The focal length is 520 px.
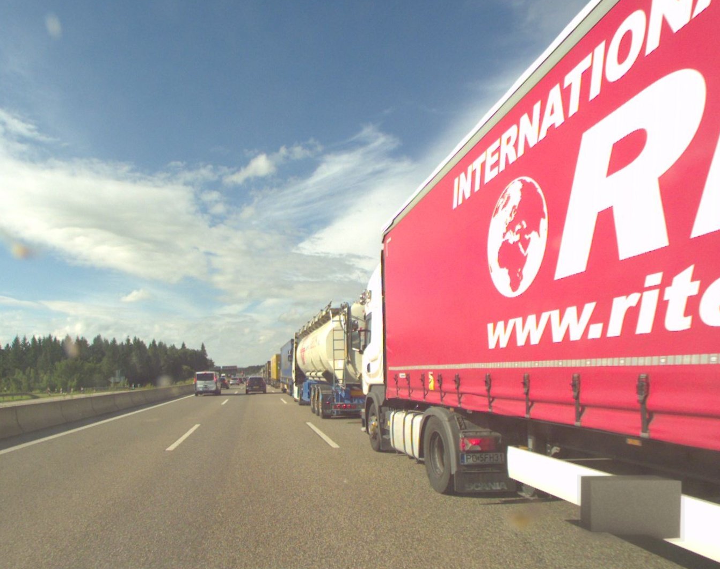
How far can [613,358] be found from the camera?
12.6 ft

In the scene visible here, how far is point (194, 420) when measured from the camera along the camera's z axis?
57.2 feet

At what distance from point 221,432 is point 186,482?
6.67m

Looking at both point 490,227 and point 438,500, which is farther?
point 438,500

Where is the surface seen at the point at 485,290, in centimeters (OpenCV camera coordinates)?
(118, 9, 556)

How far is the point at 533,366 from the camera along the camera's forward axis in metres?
4.63

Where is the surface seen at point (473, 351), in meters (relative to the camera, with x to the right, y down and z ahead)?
(1.14, 0.72, 5.76)

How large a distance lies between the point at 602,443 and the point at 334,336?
39.4 feet

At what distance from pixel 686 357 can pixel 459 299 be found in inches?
118

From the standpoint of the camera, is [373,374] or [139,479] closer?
[139,479]

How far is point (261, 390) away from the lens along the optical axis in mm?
42084

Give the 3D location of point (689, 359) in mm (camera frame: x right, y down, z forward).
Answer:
(1733, 434, 3224)

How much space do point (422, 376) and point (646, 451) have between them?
3.23m

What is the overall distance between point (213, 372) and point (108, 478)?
3345 centimetres

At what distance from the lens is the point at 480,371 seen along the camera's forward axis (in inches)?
220

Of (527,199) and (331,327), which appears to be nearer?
(527,199)

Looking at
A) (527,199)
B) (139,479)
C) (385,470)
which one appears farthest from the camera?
(385,470)

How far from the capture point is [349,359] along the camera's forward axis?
16190 mm

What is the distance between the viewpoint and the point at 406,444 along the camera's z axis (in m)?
8.11

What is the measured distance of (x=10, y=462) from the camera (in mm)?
8041

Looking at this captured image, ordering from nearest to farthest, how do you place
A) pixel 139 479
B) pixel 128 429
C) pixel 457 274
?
pixel 457 274, pixel 139 479, pixel 128 429

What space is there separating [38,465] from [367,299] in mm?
7206

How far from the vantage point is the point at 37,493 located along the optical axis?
5.87 metres
